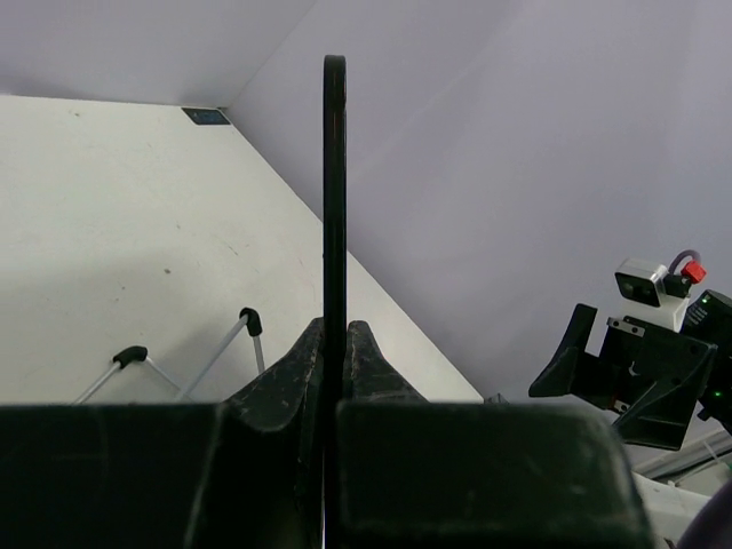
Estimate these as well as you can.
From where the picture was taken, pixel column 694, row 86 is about 65.6 cm away.
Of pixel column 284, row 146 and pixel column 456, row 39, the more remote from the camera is pixel column 284, row 146.
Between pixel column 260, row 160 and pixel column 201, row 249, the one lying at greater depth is pixel column 260, row 160.
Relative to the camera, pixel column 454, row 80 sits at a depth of 72.4 cm.
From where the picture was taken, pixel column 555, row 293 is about 80.2 cm away.
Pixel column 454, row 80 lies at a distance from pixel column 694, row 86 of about 35.0 cm.
